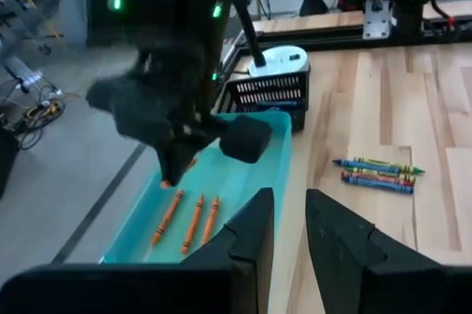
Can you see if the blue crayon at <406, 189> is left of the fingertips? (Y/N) N
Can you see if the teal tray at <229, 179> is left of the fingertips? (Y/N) Y
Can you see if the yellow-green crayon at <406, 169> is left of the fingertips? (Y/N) N
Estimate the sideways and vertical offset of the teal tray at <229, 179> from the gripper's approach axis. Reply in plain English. Move 6.2 centimetres left and 14.8 centimetres down.
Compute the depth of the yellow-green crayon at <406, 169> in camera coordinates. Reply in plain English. It's about 40.3 centimetres away.
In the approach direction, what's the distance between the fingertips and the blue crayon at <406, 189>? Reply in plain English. Approx. 24.5 centimetres.
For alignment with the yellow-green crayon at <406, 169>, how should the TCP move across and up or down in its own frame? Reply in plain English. Shift 18.0 centimetres right and 10.7 centimetres down.
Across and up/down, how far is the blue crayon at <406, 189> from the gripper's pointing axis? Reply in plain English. It's 17.0 centimetres right and 12.3 centimetres down.
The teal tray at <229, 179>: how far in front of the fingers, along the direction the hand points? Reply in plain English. That'd be 32.6 centimetres.
